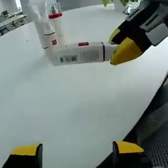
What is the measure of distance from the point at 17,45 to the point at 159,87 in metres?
0.602

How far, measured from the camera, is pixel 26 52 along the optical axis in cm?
42.1

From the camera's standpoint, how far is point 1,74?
32.8 cm

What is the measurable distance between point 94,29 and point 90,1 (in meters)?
2.600

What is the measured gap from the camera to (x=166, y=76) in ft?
0.819

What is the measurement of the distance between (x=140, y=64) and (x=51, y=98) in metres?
0.242

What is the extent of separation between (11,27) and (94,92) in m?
4.468

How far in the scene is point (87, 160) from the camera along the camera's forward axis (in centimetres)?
14.4

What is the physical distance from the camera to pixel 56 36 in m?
0.330

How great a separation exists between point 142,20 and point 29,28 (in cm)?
82.7

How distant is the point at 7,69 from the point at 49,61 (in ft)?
0.523

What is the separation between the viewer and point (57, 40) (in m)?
0.373

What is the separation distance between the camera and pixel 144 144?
14.8 cm

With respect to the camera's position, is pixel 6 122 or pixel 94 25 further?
pixel 94 25

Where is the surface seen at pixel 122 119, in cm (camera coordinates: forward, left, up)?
(18.8, -6.5, -5.9)

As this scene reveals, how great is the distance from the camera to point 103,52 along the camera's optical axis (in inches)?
6.61

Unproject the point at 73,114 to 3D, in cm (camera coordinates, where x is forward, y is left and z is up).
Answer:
(20.4, 1.9, -5.4)

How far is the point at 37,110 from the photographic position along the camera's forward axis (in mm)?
217

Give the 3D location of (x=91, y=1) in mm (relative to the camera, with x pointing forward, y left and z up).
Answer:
(2428, -229, 1994)

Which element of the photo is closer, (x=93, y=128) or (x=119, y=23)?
(x=93, y=128)

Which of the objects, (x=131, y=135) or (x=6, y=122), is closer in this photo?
(x=131, y=135)

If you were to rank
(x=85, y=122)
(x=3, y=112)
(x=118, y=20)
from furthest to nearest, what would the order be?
(x=118, y=20)
(x=3, y=112)
(x=85, y=122)

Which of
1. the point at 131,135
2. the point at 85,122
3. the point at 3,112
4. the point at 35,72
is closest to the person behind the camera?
the point at 131,135
